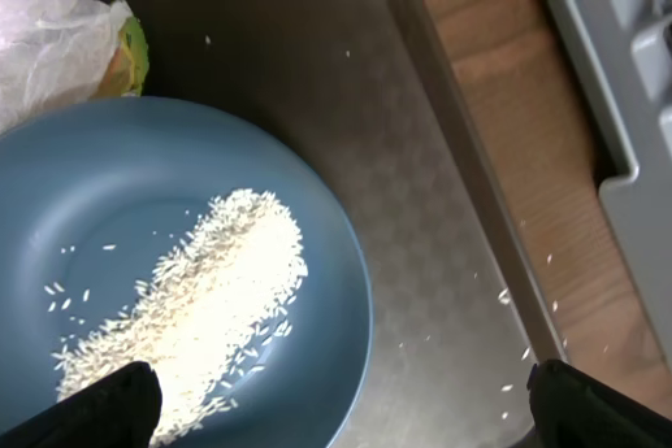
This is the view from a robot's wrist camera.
Query: How much further along its pointing direction must the tool tip go to reach the level of the rice @ (225, 279)?
1. 127 millimeters
2. 358 millimeters
3. 601 millimeters
4. 213 millimeters
Result: 1.
Query: I need to know whether the light blue bowl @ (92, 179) is less than 110 millimeters from the hand's fingertips.
1. Yes
2. No
Result: 2.
Query: right of the claw: the rice @ (225, 279)?
1. Yes
2. No
Result: 2.
